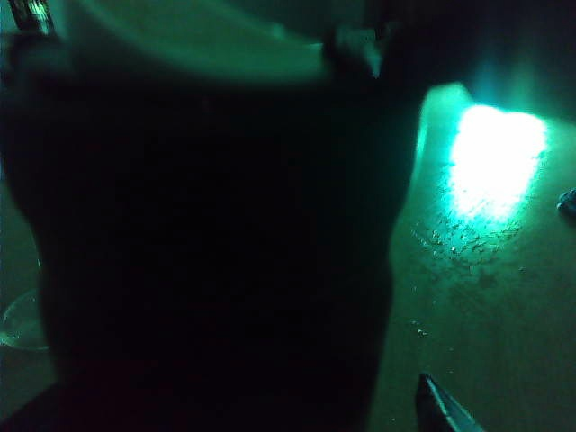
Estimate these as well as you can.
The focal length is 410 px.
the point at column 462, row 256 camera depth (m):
0.378
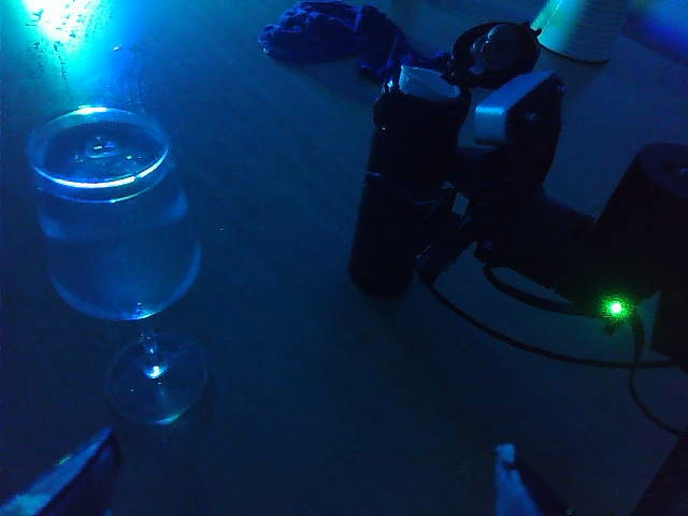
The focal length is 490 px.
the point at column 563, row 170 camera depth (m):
0.658
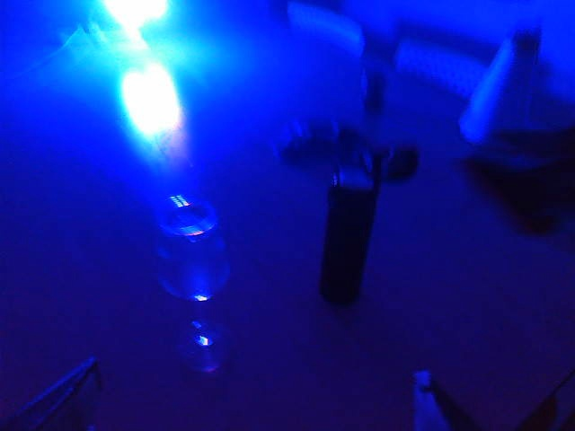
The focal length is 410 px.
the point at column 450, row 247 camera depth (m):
0.748
